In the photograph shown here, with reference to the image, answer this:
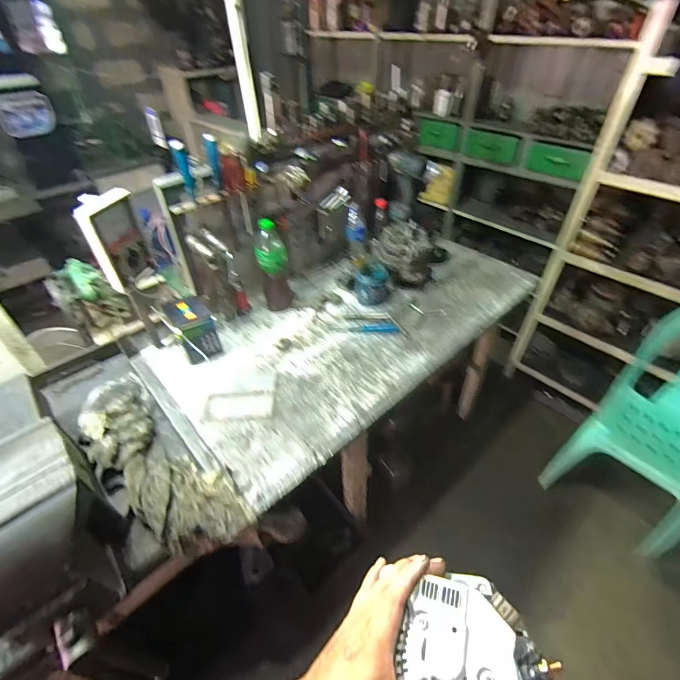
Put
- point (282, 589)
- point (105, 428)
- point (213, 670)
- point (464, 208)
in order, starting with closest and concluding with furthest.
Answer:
point (105, 428), point (213, 670), point (282, 589), point (464, 208)

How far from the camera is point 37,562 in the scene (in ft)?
1.51

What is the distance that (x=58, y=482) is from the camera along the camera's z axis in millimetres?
485

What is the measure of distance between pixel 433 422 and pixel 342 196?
1079 millimetres

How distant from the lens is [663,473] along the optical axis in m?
1.26

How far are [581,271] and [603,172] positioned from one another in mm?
442

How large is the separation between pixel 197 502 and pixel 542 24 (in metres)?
2.20

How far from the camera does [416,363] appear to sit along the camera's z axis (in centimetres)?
95.9

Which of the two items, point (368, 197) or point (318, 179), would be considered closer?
point (318, 179)

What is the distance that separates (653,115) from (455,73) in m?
1.07

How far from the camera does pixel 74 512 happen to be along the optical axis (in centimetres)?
47.2

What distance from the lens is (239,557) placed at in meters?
1.21

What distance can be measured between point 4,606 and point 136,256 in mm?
640

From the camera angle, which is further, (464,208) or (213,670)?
(464,208)

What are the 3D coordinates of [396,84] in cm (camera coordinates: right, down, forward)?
(34.3, -156.0, 223.2)

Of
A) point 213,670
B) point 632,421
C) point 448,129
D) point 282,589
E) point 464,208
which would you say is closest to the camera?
point 213,670

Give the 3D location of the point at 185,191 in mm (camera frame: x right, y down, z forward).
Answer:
(-364, -348, 858)

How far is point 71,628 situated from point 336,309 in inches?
34.20

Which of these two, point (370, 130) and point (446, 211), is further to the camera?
point (446, 211)

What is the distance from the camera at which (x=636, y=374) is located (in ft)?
4.86

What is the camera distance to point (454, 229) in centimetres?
227.8

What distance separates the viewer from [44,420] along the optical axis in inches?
25.81

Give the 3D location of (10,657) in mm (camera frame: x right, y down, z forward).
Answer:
(-502, 483, 556)
